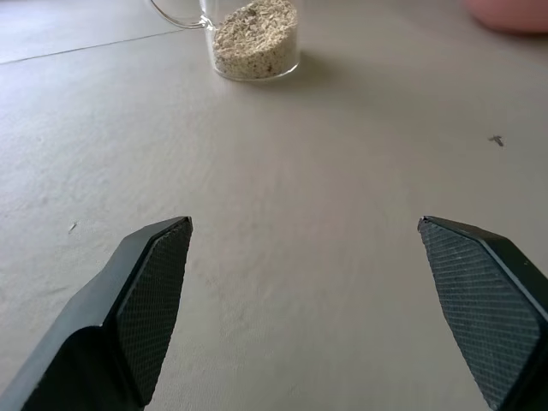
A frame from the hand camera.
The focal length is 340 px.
If I'm looking through this camera, how far away is the spot at pixel <187, 228>, in cm? Answer: It's roughly 10.6 cm from the lens.
Could you estimate how far the spot at pixel <205, 160> is from the camera, in cm? Answer: Estimated at 16.6 cm.
the spot at pixel <165, 168> further from lens than the spot at pixel <183, 357> Answer: yes
Which of the spot at pixel <323, 58> and the spot at pixel <380, 305> is the camera farther from? Answer: The spot at pixel <323, 58> sits farther back.
